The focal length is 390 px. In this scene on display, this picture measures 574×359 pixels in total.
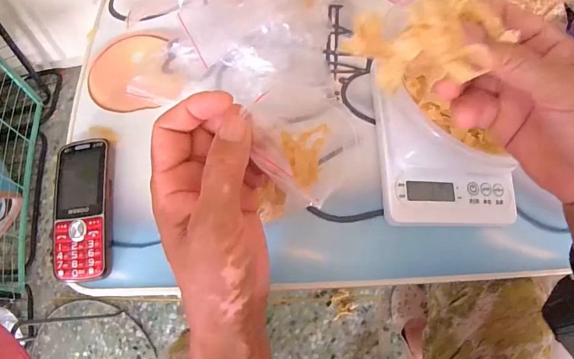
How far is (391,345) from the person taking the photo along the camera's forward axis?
794 millimetres

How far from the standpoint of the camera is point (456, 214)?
0.323 meters

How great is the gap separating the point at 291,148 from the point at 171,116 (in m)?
0.104

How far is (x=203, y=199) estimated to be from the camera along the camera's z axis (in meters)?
0.200

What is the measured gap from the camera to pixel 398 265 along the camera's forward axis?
1.055 ft

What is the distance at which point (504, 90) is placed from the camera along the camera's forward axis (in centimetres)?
19.9

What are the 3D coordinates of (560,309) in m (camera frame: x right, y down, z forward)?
(0.168, 0.073, 0.185)

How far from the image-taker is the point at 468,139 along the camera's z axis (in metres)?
0.271

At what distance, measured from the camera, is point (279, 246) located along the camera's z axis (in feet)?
1.023

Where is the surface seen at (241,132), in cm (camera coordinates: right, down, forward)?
(-2.5, -2.6, 21.2)

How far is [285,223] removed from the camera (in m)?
0.316

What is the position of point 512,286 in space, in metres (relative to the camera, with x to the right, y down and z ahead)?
(0.237, 0.104, 0.347)

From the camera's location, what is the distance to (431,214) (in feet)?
1.056
